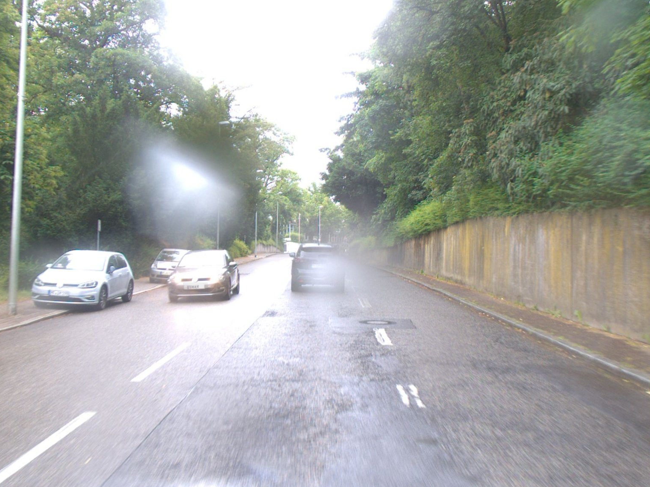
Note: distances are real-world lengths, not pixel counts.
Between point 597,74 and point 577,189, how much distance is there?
3.09 m

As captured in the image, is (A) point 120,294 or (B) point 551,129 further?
(A) point 120,294

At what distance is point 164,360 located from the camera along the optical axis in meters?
9.02

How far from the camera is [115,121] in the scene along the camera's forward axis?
2998 cm

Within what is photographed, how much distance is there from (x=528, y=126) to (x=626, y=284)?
5.66m

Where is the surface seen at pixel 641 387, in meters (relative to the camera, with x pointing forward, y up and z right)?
(8.03, -1.59, 3.67)

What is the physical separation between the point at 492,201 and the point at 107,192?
1626cm

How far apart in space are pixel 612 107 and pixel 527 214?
4685mm

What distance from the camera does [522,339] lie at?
12078 millimetres

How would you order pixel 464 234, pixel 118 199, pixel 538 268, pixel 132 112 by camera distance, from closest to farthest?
pixel 538 268 < pixel 464 234 < pixel 118 199 < pixel 132 112

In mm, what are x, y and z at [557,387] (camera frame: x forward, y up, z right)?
(7765, -1541, 2618)

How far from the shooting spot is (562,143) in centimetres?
1463

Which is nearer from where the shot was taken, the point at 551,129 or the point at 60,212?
the point at 551,129

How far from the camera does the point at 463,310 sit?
56.2ft

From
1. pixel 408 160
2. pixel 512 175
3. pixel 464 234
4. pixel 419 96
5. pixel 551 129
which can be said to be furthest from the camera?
pixel 408 160

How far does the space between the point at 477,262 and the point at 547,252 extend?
797 cm

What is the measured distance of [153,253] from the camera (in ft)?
115

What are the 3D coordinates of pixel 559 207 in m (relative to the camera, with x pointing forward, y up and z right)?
(15.46, 0.77, 5.24)

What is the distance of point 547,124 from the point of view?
1484 cm

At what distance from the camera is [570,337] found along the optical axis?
1152 centimetres

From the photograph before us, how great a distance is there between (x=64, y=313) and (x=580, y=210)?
12244 millimetres

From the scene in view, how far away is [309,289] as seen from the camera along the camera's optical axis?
2334 centimetres

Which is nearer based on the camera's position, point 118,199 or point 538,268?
point 538,268
